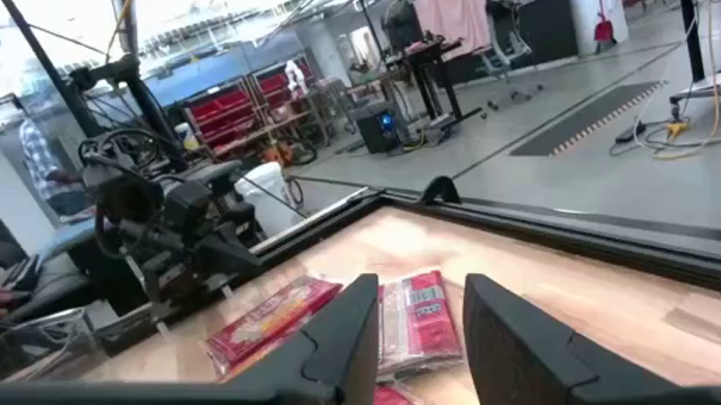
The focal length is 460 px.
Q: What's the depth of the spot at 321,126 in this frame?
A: 5.353 meters
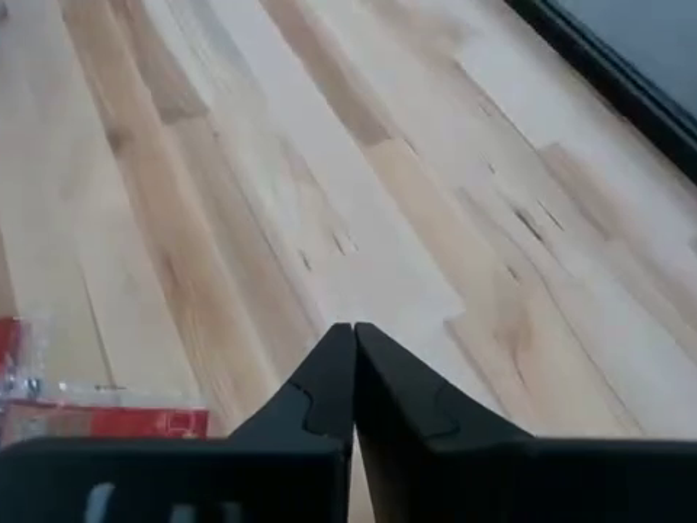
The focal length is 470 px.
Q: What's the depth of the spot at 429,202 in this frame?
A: 0.355 meters
